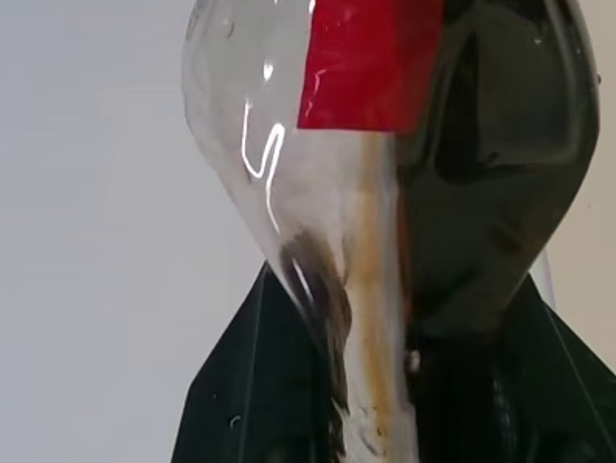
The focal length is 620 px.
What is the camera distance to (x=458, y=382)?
7.1 centimetres

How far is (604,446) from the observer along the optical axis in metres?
0.06

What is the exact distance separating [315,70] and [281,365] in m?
0.03

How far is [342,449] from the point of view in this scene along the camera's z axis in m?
0.07

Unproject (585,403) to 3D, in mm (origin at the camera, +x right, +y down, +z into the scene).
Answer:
(30, 18, 66)

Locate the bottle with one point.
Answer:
[481,126]

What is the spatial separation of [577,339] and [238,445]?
0.04 m

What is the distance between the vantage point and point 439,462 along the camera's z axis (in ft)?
0.24

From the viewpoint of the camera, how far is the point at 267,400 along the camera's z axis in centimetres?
6.5

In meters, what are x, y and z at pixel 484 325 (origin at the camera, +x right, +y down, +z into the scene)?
(0.020, 0.011, 0.070)

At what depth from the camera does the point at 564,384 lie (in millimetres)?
67

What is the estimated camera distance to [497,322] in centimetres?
7.1

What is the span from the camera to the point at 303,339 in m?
0.07
